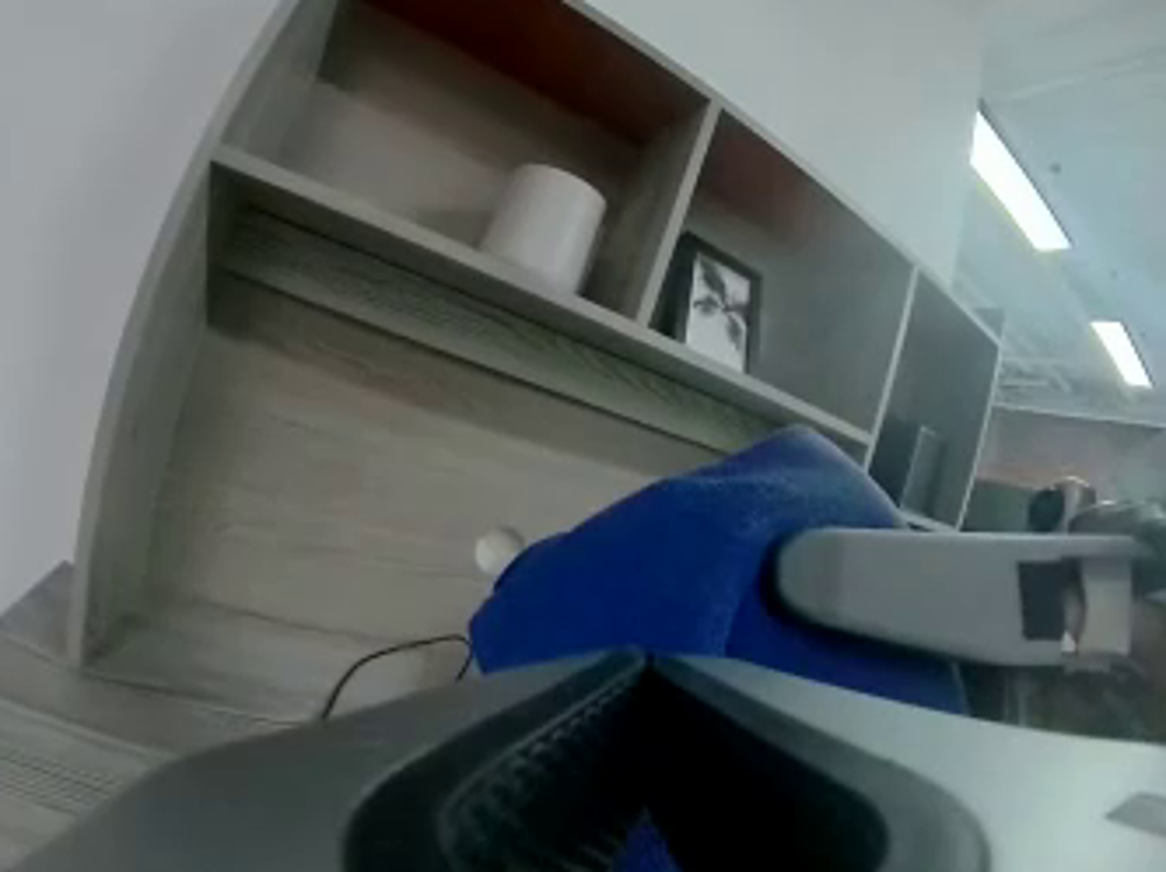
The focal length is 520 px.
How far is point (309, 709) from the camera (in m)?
0.31
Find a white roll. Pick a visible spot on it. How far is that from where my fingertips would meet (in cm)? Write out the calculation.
Where the fingertips would meet: pixel (674, 644), depth ≈ 11.0 cm
White roll: pixel (544, 229), depth ≈ 38.4 cm
Ahead = object depth - fingertip depth = 38.4 - 11.0 = 27.4 cm
Right of the fingertips ≈ -7.9 cm
Down from the fingertips ≈ -18.5 cm
Total distance = √(ahead² + right² + down²) = √(27.4² + (-7.9)² + (-18.5)²) = 34.0 cm
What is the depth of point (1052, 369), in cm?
414.3
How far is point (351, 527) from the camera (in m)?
0.43
